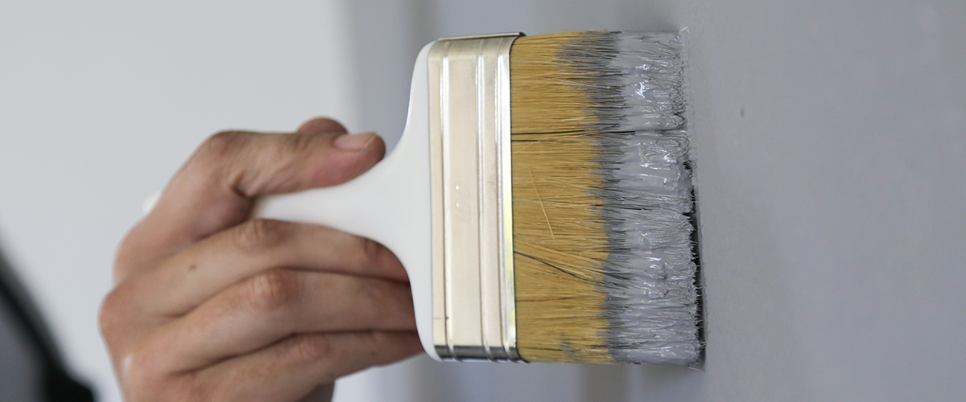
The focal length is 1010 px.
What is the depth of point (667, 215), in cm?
29.9
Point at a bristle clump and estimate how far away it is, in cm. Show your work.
Location: (603, 198)
Endpoints: (594, 30), (612, 361)
Span in pixels = sqrt((612 - 594)^2 + (361 - 30)^2) = 331 px
Real span: about 9.9 cm
Distance = focal length * real span / span in pixels = 1010 * 9.9 / 331 = 30.2 cm
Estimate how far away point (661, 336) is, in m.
0.298
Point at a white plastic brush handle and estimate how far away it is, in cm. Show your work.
Location: (382, 205)
Endpoints: (420, 52), (431, 356)
Span in pixels = sqrt((431 - 420)^2 + (356 - 52)^2) = 304 px
Real span: about 9.9 cm
Distance = focal length * real span / span in pixels = 1010 * 9.9 / 304 = 32.9 cm
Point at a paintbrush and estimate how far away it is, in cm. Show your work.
Location: (538, 201)
Endpoints: (264, 201), (692, 247)
Span in pixels = sqrt((692 - 264)^2 + (247 - 201)^2) = 430 px
Real span: about 13.0 cm
Distance = focal length * real span / span in pixels = 1010 * 13.0 / 430 = 30.5 cm
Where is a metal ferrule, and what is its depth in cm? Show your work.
Location: (472, 198)
Endpoints: (468, 38), (474, 357)
Span in pixels = sqrt((474 - 468)^2 + (357 - 38)^2) = 319 px
Real span: about 9.8 cm
Distance = focal length * real span / span in pixels = 1010 * 9.8 / 319 = 31.0 cm
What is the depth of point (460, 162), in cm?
31.1
